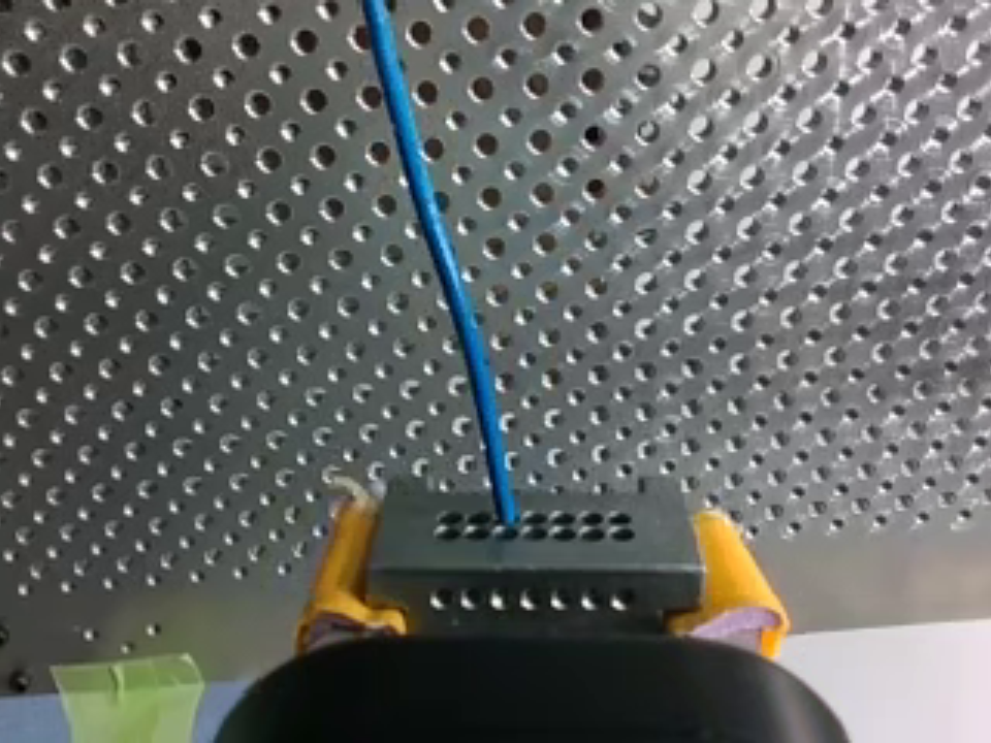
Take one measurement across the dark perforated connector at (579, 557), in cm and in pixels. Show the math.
Physical size ~ 4.0 cm
Edges: (370, 557), (698, 557)
Size in pixels = 698 - 370 = 328 px
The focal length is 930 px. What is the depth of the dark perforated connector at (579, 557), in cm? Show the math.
Distance = focal length * physical size / size in pixels = 930 * 4.0 / 328 = 11.3 cm
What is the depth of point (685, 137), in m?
0.348
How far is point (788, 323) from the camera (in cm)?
38.7
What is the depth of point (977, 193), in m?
0.364
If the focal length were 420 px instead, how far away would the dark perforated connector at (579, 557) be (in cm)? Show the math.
Distance = focal length * physical size / size in pixels = 420 * 4.0 / 328 = 5.1 cm
